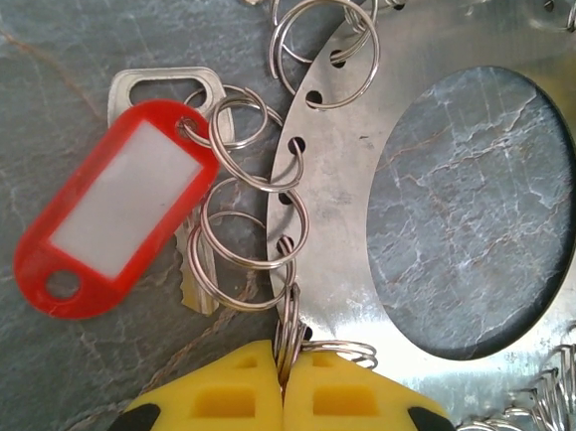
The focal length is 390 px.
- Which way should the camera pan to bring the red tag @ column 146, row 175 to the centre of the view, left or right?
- left
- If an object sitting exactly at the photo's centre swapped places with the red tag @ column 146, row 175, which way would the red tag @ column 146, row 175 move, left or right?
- right
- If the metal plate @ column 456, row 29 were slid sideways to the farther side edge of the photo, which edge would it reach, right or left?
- left
